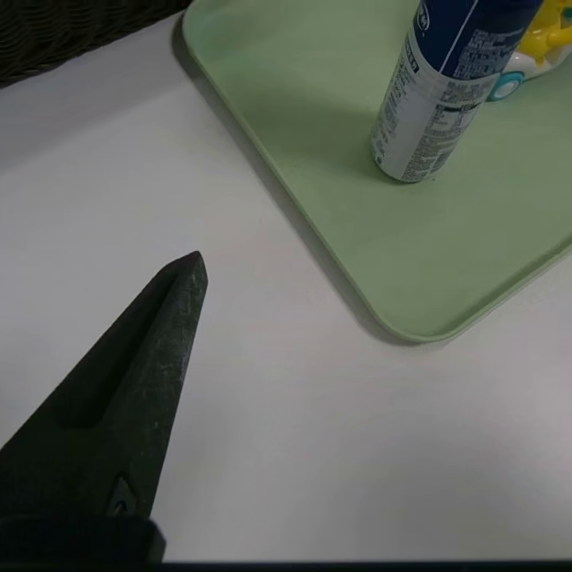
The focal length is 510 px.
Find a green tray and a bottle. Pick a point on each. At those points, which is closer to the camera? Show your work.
Green tray: at (439, 243), depth ≈ 31.6 cm
Bottle: at (464, 36), depth ≈ 20.8 cm
Comparison: 20.8 < 31.6
Closer: bottle
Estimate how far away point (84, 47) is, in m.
0.307
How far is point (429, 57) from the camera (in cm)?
22.7
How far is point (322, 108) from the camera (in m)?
0.331
